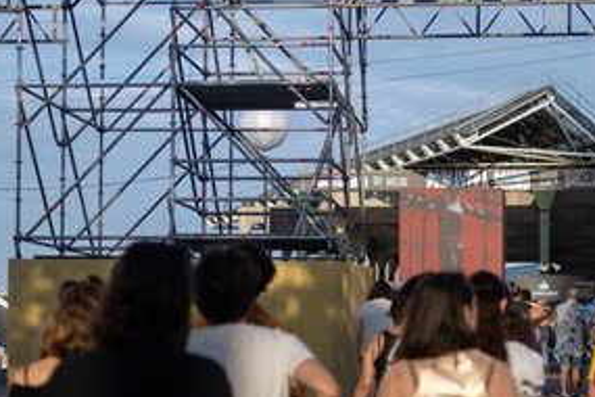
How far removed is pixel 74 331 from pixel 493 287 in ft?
6.55

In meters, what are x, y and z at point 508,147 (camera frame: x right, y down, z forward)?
(5.69, -1.38, 50.61)

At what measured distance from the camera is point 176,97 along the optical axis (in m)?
23.8

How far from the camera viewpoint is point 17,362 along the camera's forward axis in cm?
2279

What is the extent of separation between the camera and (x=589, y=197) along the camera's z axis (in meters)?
47.3

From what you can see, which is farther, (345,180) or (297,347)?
(345,180)

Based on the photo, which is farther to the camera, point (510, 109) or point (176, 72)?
point (510, 109)

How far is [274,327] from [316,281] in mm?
15550

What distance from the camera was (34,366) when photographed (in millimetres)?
7623

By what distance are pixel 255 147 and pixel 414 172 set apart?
22.1 metres

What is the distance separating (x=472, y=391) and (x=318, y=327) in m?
16.1

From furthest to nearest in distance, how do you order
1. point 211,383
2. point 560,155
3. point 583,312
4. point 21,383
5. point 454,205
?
point 560,155
point 454,205
point 583,312
point 21,383
point 211,383

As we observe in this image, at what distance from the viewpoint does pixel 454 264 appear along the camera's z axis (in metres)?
37.2

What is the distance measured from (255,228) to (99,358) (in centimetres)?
2105

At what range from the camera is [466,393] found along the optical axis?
6236mm

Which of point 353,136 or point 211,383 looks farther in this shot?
point 353,136

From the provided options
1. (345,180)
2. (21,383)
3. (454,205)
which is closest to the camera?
(21,383)

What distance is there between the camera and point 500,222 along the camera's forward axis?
38.2 meters

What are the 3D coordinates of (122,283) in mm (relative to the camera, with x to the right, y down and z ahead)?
(-475, 229, 5076)

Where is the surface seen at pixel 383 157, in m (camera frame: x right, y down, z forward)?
(2.32, -1.11, 50.83)

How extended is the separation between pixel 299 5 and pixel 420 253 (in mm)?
14356

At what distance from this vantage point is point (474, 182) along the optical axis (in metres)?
49.7

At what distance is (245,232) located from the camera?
79.4ft
